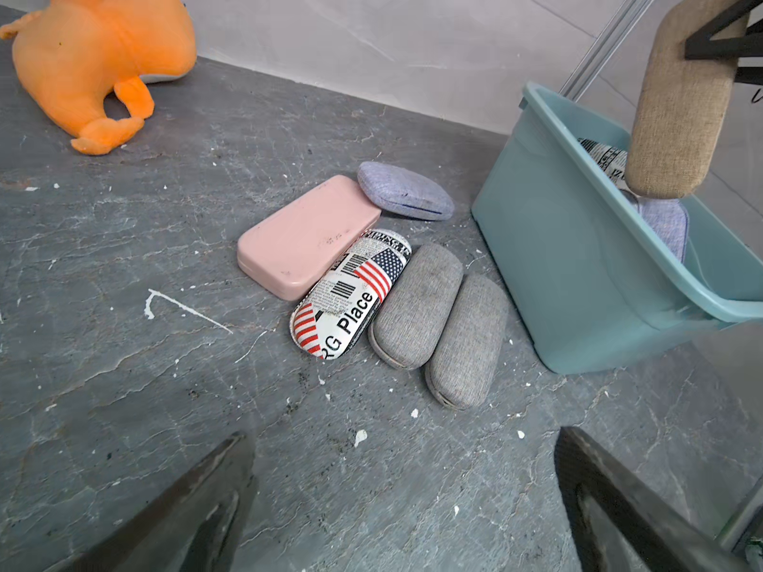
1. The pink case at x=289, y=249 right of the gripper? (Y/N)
N
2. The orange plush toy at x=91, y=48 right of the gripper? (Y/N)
N
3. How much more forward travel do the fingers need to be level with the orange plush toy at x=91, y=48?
29.8 centimetres
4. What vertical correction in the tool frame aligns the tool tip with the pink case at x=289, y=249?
down: 2.4 centimetres
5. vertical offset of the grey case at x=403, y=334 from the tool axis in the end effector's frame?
down: 8.3 centimetres
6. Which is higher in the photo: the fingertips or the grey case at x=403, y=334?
the grey case at x=403, y=334
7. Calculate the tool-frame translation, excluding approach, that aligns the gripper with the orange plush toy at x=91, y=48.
left: 29.9 centimetres and up: 13.0 centimetres
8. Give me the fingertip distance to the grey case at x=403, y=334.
18.5 centimetres
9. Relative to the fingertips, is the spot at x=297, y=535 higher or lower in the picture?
lower
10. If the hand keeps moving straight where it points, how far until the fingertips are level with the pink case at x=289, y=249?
20.5 centimetres
